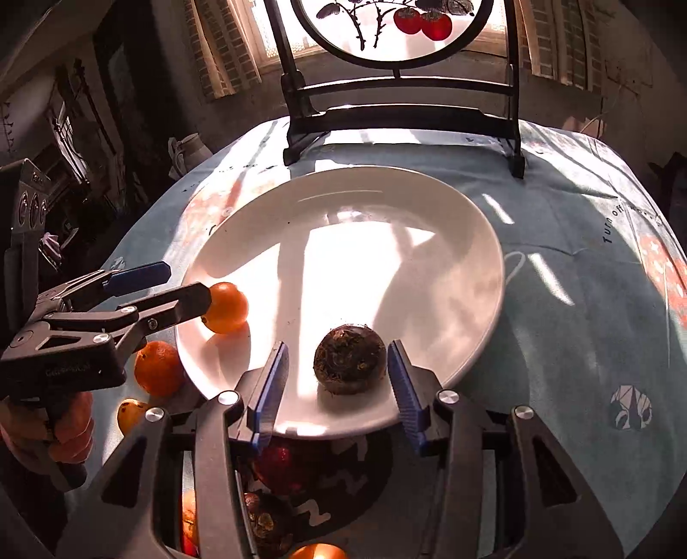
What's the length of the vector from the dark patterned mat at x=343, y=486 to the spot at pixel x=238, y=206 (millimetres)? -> 326 millimetres.
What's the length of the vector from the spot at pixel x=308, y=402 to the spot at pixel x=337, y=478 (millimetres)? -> 51 millimetres.
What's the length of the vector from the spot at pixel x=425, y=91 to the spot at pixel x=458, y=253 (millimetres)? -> 868 millimetres.
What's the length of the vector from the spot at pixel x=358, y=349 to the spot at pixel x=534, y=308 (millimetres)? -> 137 millimetres.
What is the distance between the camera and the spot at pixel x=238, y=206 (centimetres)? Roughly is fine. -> 32 centimetres.
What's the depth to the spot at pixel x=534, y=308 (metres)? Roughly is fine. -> 0.16 metres.
